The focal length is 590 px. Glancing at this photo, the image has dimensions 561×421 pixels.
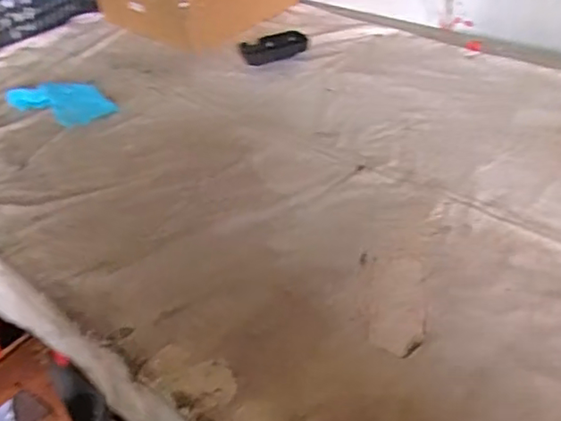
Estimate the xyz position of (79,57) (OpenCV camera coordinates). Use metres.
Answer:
(-0.351, -0.268, 1.031)

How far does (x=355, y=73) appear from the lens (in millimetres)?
928

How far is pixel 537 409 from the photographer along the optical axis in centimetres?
42.9

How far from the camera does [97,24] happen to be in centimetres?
114.3

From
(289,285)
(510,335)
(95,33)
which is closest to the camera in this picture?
(510,335)

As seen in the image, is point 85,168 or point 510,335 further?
point 85,168

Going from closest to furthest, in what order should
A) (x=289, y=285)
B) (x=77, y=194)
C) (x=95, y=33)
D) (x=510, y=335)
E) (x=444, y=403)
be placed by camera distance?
(x=444, y=403) < (x=510, y=335) < (x=289, y=285) < (x=77, y=194) < (x=95, y=33)

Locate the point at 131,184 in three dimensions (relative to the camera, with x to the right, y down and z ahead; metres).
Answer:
(-0.178, -0.032, 0.706)

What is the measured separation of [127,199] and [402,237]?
0.313 metres

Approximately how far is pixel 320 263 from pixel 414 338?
0.403 ft

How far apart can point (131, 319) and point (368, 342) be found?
8.07 inches

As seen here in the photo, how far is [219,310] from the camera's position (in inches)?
20.90

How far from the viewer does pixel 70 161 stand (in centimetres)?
74.6

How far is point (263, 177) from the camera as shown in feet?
2.356

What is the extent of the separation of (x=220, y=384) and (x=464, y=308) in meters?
0.219

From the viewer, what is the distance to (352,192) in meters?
0.666

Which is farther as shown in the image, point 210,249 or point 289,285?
point 210,249

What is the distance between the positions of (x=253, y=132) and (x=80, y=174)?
0.231 metres

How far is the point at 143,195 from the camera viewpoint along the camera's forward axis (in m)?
0.683

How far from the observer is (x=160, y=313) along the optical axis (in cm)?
52.5

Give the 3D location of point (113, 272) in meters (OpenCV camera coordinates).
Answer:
(-0.162, 0.060, 0.575)

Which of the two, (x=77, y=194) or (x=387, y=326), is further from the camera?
(x=77, y=194)

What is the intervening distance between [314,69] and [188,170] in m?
0.330
